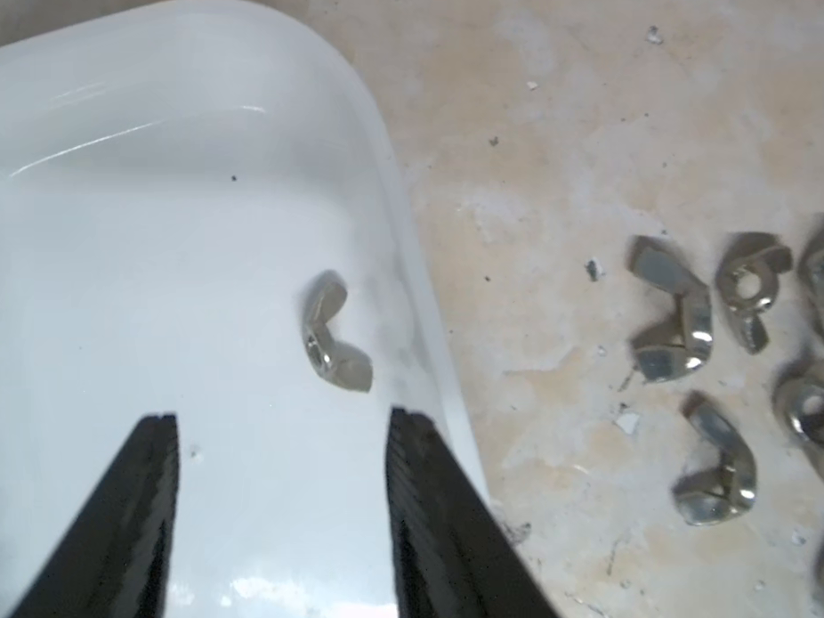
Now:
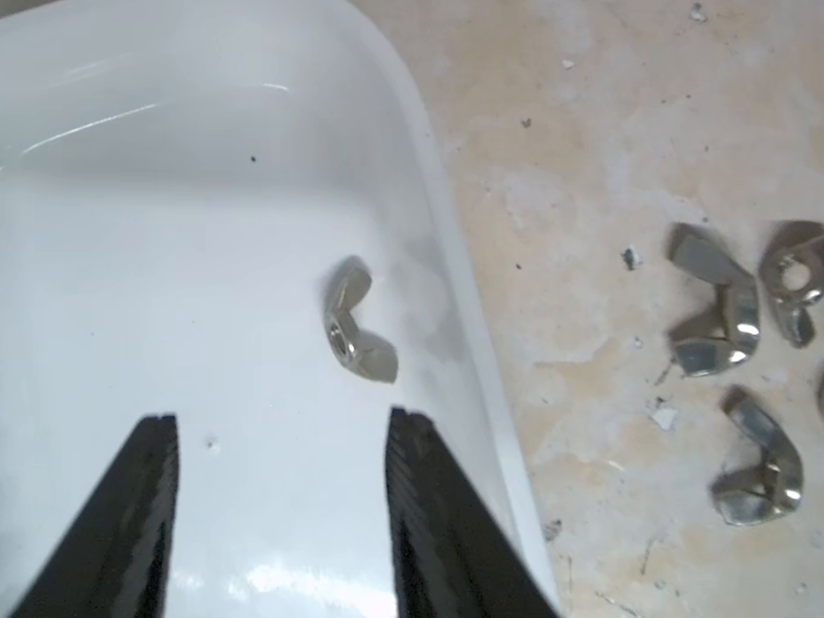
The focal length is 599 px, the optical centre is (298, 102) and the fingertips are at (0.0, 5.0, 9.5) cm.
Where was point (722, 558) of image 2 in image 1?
[684, 558]
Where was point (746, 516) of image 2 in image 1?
[705, 516]
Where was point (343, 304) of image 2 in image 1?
[319, 316]
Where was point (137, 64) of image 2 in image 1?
[123, 89]
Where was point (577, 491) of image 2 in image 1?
[546, 494]
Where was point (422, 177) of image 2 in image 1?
[386, 197]
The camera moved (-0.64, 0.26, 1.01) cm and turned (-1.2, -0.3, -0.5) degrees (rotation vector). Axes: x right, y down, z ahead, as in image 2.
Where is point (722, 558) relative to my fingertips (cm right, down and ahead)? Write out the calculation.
In image 1: (684, 558)
Lens distortion: small
With the camera's turn undone = (684, 558) rotated by (1.2, 0.3, 0.5) degrees = (678, 543)
Shift in x = 678 - 722 = -44 px
Pixels from centre = 678 - 298 = 380 px
Depth = (focal length × move right - pixels from centre × move ahead) / shift = (599 × (-0.64) - 380 × 1.01) / (-44) = (-383.36 - 383.8) / (-44) = -767.16 / (-44) = 17.4 cm
Right of the camera ≈ 12.4 cm
Down from the camera ≈ 12.4 cm
Offset = (right, down, depth) - fingertips = (12.4, 12.4, 17.4) - (0.0, 5.0, 9.5) = (12.4, 7.4, 7.9) cm
Between the fingers? no
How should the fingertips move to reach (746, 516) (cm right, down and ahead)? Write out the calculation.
In image 1: (705, 516)
Lens distortion: small
With the camera's turn undone = (705, 516) rotated by (1.2, 0.3, 0.5) degrees = (700, 503)
Shift in x = 700 - 746 = -46 px
Pixels from centre = 700 - 298 = 402 px
Depth = (focal length × move right - pixels from centre × move ahead) / shift = (599 × (-0.64) - 402 × 1.01) / (-46) = (-383.36 - 406.02) / (-46) = -789.38 / (-46) = 17.2 cm
Right of the camera ≈ 13.0 cm
Down from the camera ≈ 11.1 cm
Offset = (right, down, depth) - fingertips = (13.0, 11.1, 17.2) - (0.0, 5.0, 9.5) = (13.0, 6.1, 7.7) cm
Between the fingers? no
